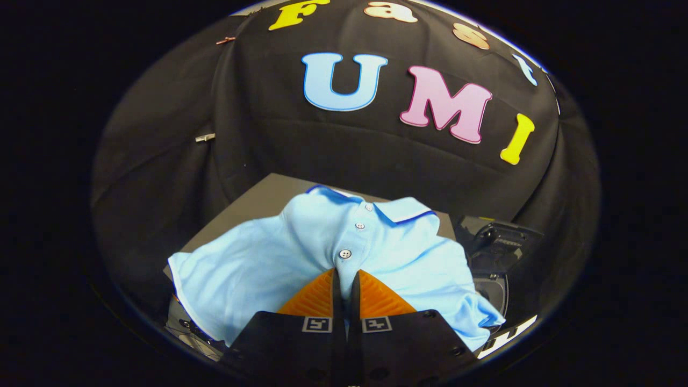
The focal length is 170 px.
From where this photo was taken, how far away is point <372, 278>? 12.1 cm
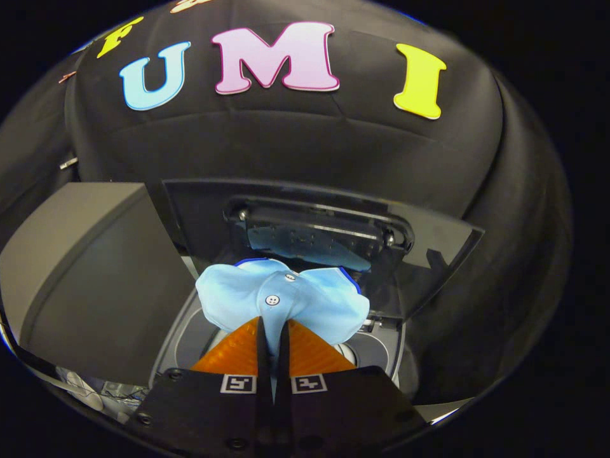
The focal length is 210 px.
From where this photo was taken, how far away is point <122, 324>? 16.5 cm
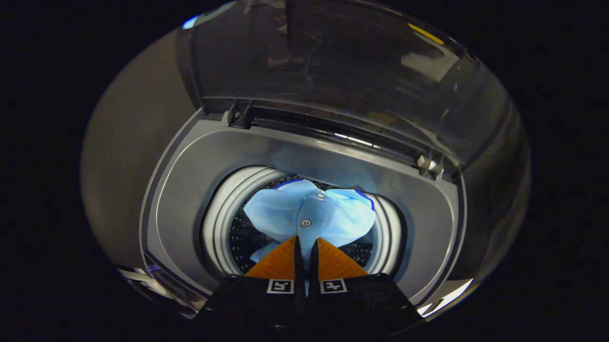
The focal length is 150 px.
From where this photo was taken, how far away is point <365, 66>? 9.4 cm
